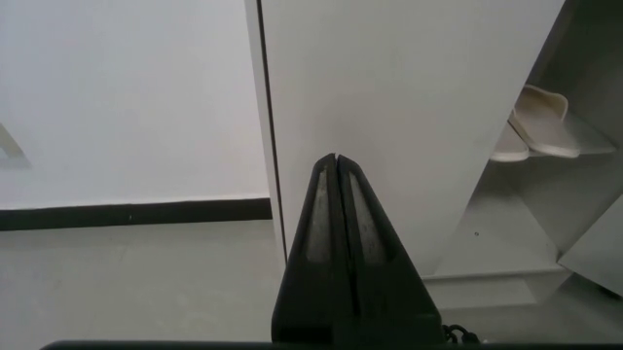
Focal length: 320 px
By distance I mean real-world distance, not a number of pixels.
How far apart, point to point, are the point at <38, 30> and the point at <44, 306>? A rough figure will do.
Answer:
53 centimetres
For my depth test, please say which of the point at <44, 306> and the point at <586, 225> is the farther object.
Answer:
the point at <44, 306>
Can you tell how far the point at <277, 151> is from the camera? A rough figure will do.
Answer:
32 centimetres
What's the distance from my viewpoint to the point at <135, 137>? A rough figure will do.
Answer:
64 centimetres
Determine whether the point at <38, 30> is positioned at a distance of less than 20 centimetres from the camera.
Answer:
no
Along the camera's depth axis, how much farther is the point at <80, 112> than the point at <348, 93>? A rough figure will do.
Answer:
31 centimetres
